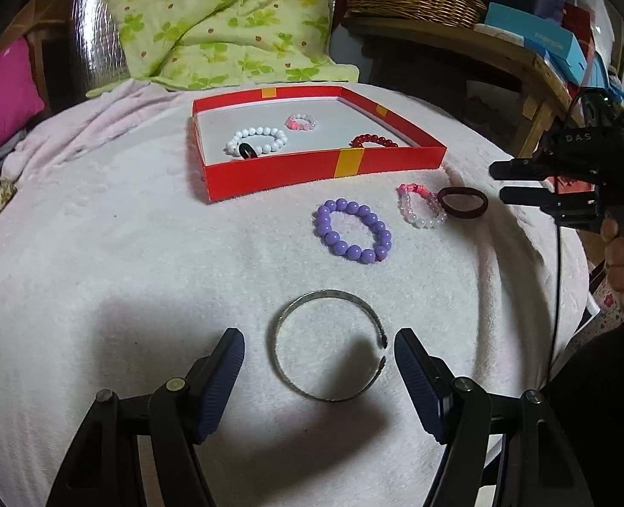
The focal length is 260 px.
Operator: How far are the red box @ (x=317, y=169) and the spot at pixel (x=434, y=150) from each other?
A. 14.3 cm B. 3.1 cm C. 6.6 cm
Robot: A
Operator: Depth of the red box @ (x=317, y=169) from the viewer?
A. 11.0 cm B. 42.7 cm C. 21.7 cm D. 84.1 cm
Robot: C
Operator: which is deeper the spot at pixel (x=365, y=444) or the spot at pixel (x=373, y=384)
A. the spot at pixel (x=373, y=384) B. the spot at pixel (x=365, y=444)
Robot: A
